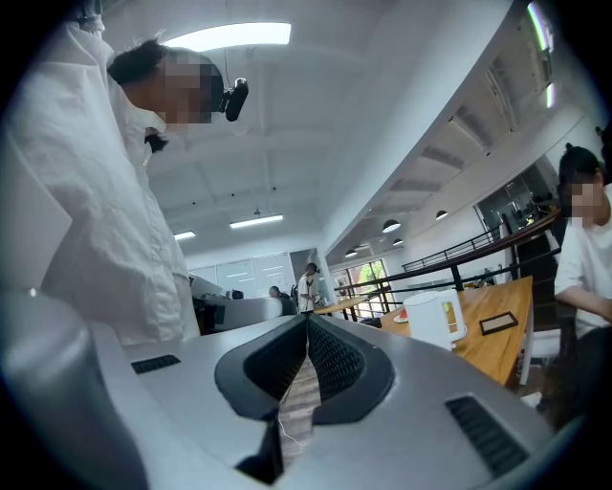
The surface at (274, 149) and the surface at (322, 122) are 1.07m apart.
Out of the surface at (274, 149) and the surface at (257, 275), closest to the camera is the surface at (274, 149).
The surface at (400, 206) is at a depth of 5.19m.
